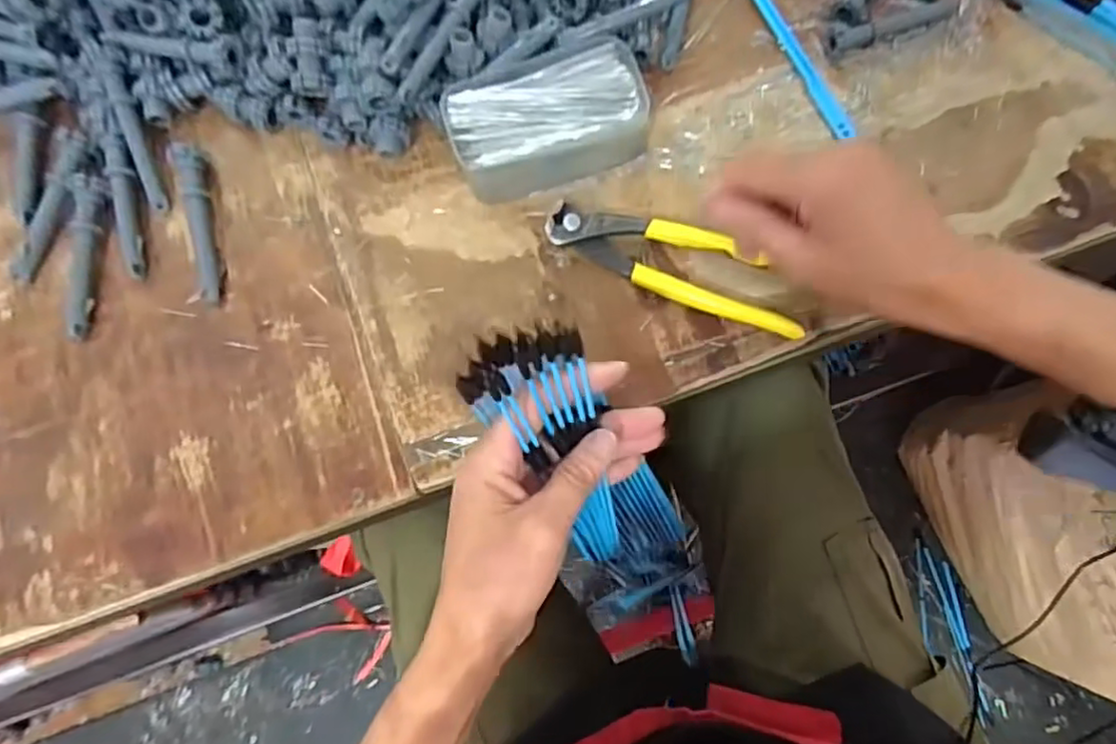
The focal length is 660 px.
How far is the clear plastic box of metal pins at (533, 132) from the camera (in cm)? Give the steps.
Opposite edges: (454, 155), (647, 86)
True size parallel to the image plane ≈ 12.4 cm
Apparent size = √((647 − 454)² + (155 − 86)²) = 205 px
Depth = focal length × true size / apparent size = 660 × 12.4 / 205 = 39.9 cm
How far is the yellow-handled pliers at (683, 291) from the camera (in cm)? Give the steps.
Opposite edges: (547, 239), (800, 324)
True size parallel to the image plane ≈ 16.0 cm
Apparent size = √((800 − 547)² + (324 − 239)²) = 267 px
Depth = focal length × true size / apparent size = 660 × 16.0 / 267 = 39.6 cm
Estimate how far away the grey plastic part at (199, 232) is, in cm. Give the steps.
Opposite edges: (183, 142), (219, 304)
True size parallel to the image plane ≈ 9.9 cm
Apparent size = √((219 − 183)² + (304 − 142)²) = 166 px
Depth = focal length × true size / apparent size = 660 × 9.9 / 166 = 39.4 cm
